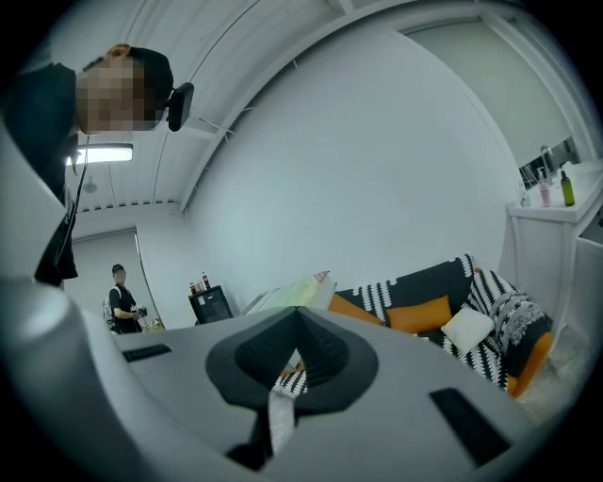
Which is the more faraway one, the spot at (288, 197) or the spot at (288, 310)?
The spot at (288, 197) is the more distant one.
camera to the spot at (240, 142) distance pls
It's about 139.5 cm away.
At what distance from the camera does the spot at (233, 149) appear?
Somewhere near 148.4 cm.
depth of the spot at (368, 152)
Estimated at 75.8 cm.
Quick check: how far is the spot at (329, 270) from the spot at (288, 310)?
I'd say 99.7 cm.
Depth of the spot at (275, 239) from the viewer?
Somewhere near 131.0 cm.
